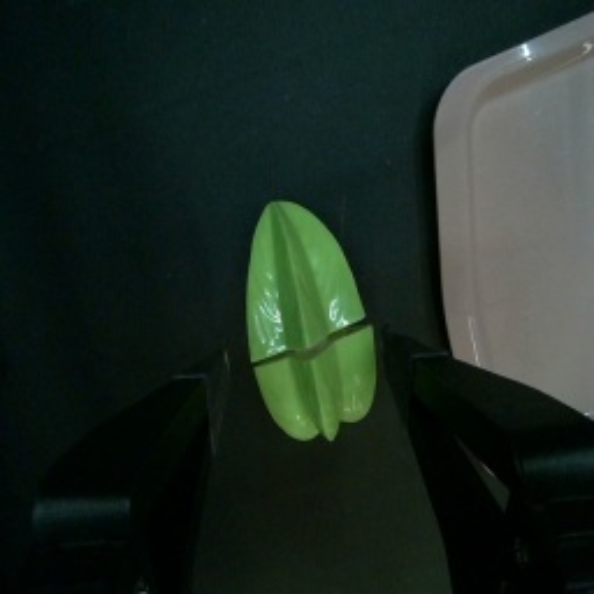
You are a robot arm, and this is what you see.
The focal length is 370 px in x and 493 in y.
Question: Which is farther out, the point at 537,488 or the salmon-pink plate at pixel 532,212?
Answer: the salmon-pink plate at pixel 532,212

Question: How far is the point at 145,189 from the point at 537,488?
Answer: 164 millimeters

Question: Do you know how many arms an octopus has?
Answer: Eight

Question: Is the point at 52,295 nearer than 100 millimeters to the camera or not? (Y/N)
Answer: N

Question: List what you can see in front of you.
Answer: A green ridged toy-like fruit, a pinkish tray, gripper fingers, a dark surface

Question: So how far is the point at 307,500 from the salmon-pink plate at pixel 532,212?
Answer: 147 millimeters

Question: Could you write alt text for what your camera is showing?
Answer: A shiny green ridged object with a split across it lies on a dark surface between two black gripper fingers, near a pale pink tray.

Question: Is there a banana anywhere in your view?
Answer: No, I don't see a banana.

